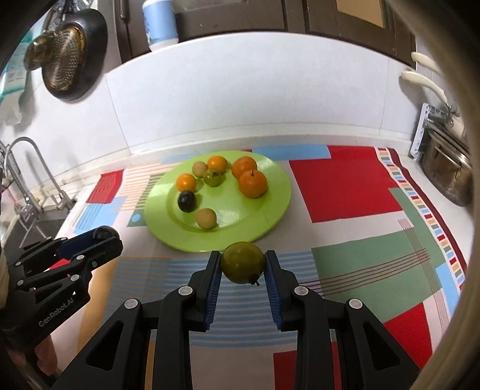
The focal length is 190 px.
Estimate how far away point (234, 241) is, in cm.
19.8
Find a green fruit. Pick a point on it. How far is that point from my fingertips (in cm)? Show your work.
Where the fingertips would meet: pixel (244, 257), depth ≈ 12.9 cm
Green fruit: pixel (243, 265), depth ≈ 10.5 cm
Forward = object depth - fingertip depth = 10.5 - 12.9 = -2.4 cm
Right of the fingertips ≈ -0.1 cm
Down from the fingertips ≈ -0.2 cm
Straight-line distance = √(forward² + right² + down²) = √((-2.4)² + (-0.1)² + (-0.2)²) = 2.4 cm
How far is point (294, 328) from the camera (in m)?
0.066
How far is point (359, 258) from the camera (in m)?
0.179
